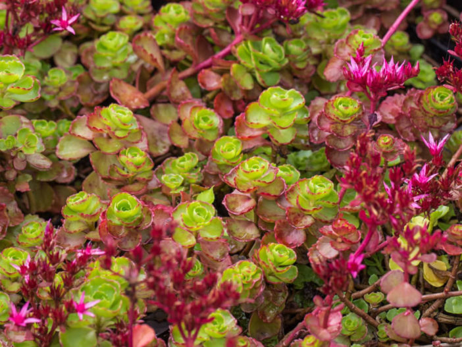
**how wide would u say the reddish leaf near (148,50) is
Reply in plain English.**
The reddish leaf near (148,50): about 1.0 centimetres.

**Which is closest to the camera between the pink flower stalk near (376,77) and the reddish leaf near (148,50)? Reply in plain English.**
The nearer one is the pink flower stalk.

**How wide is the plant stem near (206,62) where the fingers would close on it? Reply in plain English.**
Approximately 0.3 centimetres.

**Would a 1 centimetre slot accommodate the pink flower stalk near (376,77) widthwise? True or false?**
False.

